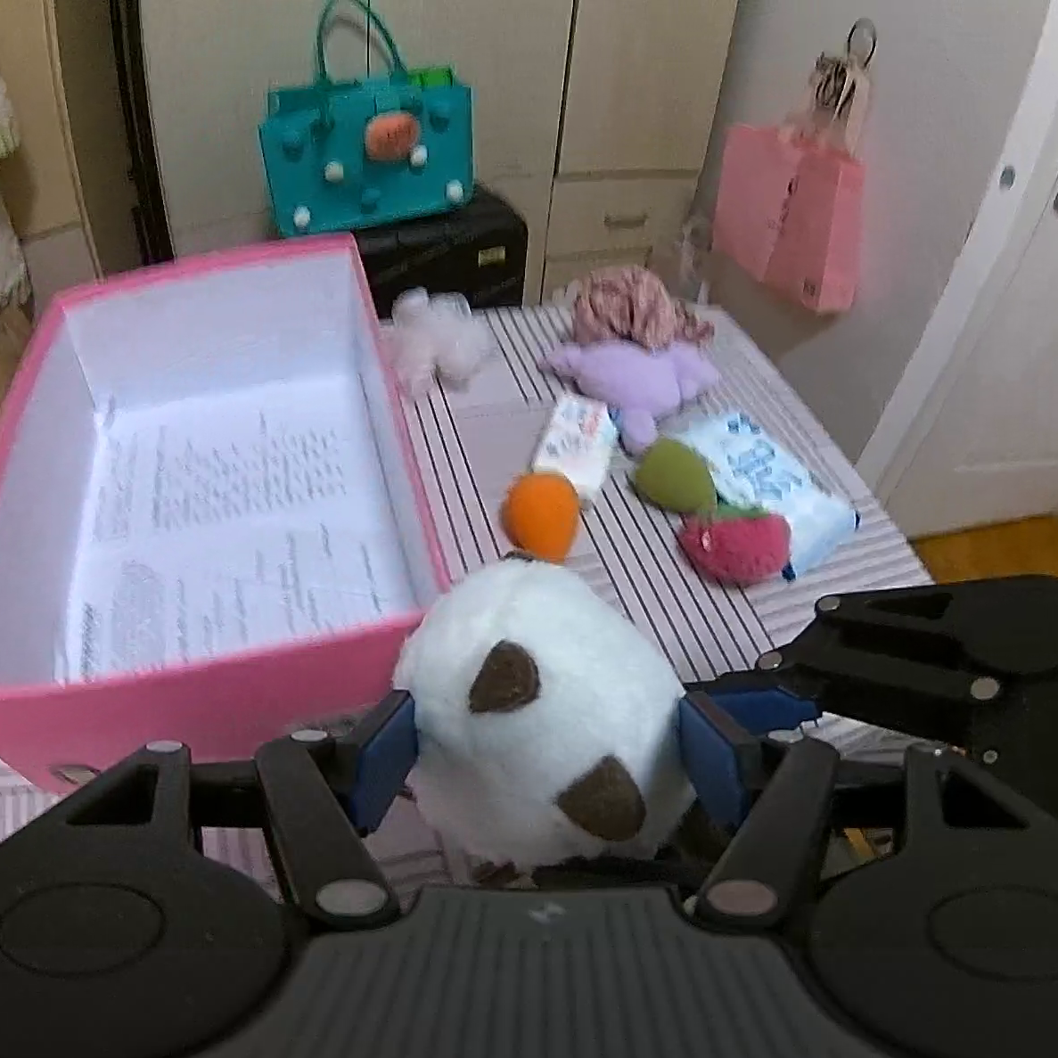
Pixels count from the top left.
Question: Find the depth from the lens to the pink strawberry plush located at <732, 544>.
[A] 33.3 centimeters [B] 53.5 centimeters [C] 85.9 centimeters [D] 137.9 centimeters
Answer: [A]

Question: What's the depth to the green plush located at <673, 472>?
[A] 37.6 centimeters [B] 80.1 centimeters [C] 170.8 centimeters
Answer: [A]

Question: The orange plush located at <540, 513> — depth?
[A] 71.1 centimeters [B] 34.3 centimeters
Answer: [B]

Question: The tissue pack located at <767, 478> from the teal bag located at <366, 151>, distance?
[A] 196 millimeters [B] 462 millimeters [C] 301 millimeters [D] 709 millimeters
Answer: [D]

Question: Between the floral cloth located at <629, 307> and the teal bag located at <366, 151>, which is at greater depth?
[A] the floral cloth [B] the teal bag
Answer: [B]

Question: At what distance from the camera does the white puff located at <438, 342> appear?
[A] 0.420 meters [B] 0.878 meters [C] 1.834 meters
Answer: [A]

